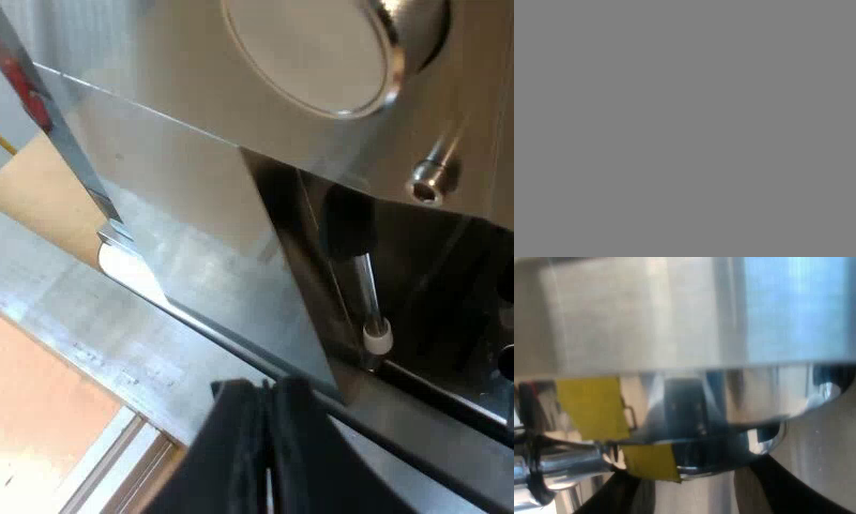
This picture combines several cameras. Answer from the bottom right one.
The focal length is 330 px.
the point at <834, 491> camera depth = 7 inches
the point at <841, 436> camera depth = 6 inches
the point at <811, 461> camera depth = 7 inches
